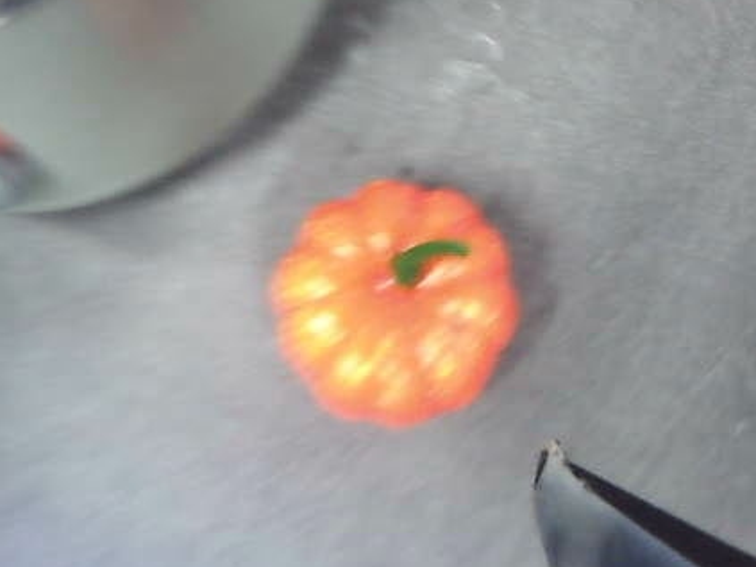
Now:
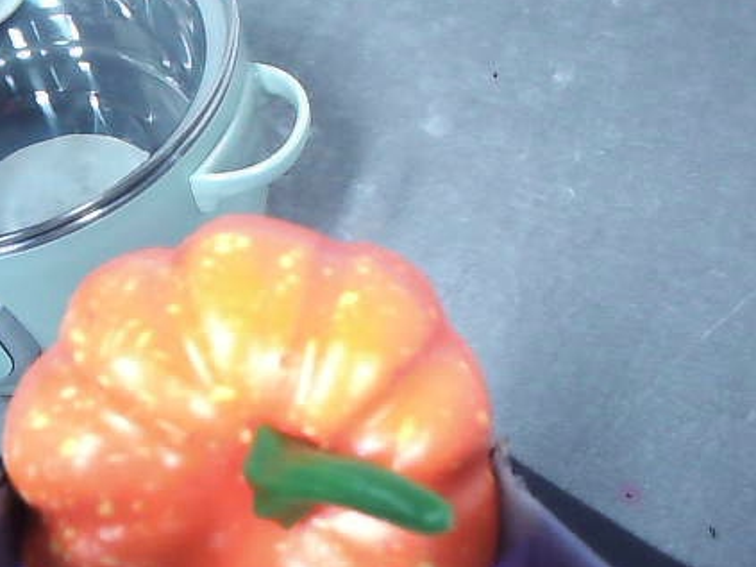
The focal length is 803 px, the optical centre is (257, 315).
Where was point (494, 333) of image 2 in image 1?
[680, 110]
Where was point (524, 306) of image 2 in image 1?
[731, 67]
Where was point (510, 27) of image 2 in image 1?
out of view
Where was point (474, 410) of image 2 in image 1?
moved
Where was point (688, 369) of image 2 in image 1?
out of view
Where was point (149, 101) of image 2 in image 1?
out of view
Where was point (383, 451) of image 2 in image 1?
moved
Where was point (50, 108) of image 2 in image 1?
out of view
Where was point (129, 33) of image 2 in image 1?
out of view
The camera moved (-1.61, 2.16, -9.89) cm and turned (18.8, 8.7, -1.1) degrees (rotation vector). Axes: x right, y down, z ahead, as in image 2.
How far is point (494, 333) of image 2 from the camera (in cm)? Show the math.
Match in image 1: (680, 110)
Lens distortion: small
With the camera's turn undone = (680, 110) rotated by (-18.8, -8.7, 1.1) degrees = (527, 389)
Parallax in y = 389 - 333 = 56 px
Pixels from centre = 389 - 315 = 74 px
Depth = (focal length * move down - pixels from centre * move ahead) / parallax = (803 * 2.16 - 74 * (-9.89)) / 56 = (1734.48 - (-731.86)) / 56 = 2466.34 / 56 = 44.0 cm
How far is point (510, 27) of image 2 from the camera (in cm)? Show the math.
Match in image 1: out of view, so can't triangulate
Depth by eye ≈ 54.5 cm
